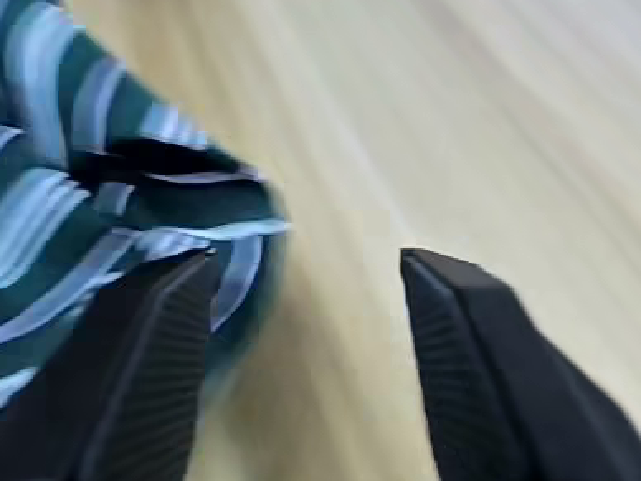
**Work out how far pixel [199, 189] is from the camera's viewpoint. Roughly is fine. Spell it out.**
fourteen centimetres

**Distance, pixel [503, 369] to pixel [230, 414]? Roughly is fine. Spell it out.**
ten centimetres

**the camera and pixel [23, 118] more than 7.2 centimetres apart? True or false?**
true

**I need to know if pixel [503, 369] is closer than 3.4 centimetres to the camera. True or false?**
false

